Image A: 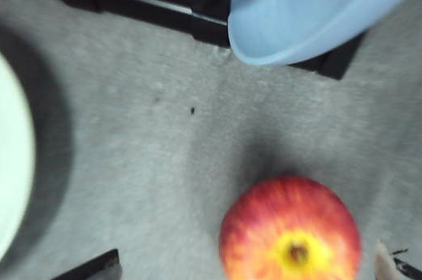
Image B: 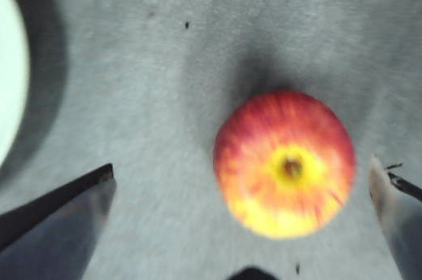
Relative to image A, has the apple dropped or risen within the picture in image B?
Risen.
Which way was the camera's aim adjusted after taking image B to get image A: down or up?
Up.
